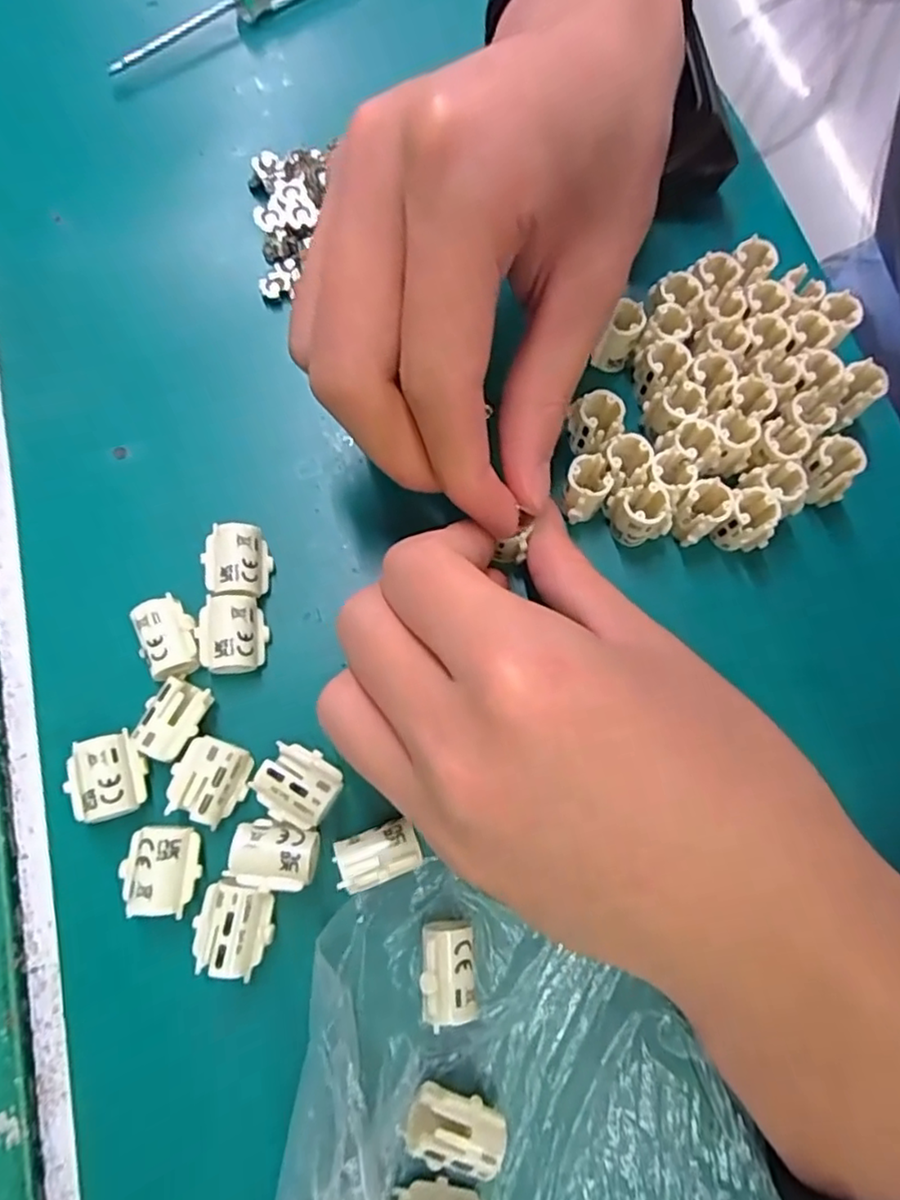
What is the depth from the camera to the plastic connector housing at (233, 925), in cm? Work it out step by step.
Edge pixels: (226, 879), (226, 980)
Physical span across the view ≈ 2.7 cm
Apparent span = 980 − 879 = 101 px
Focal length ≈ 640 px
Distance from the camera = focal length × physical span / apparent span = 640 × 2.7 / 101 = 17.1 cm
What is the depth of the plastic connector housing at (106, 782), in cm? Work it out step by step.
Edge pixels: (106, 735), (106, 821)
Physical span across the view ≈ 2.4 cm
Apparent span = 821 − 735 = 86 px
Distance from the camera = focal length × physical span / apparent span = 640 × 2.4 / 86 = 17.9 cm
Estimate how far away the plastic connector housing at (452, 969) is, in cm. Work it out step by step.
Edge pixels: (444, 920), (450, 1027)
Physical span across the view ≈ 2.8 cm
Apparent span = √((450 − 444)² + (1027 − 920)²) = 107 px
Distance from the camera = focal length × physical span / apparent span = 640 × 2.8 / 107 = 16.7 cm
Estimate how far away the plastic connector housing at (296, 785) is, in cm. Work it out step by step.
Edge pixels: (261, 763), (331, 807)
Physical span across the view ≈ 2.3 cm
Apparent span = √((331 − 261)² + (807 − 763)²) = 83 px
Distance from the camera = focal length × physical span / apparent span = 640 × 2.3 / 83 = 17.7 cm
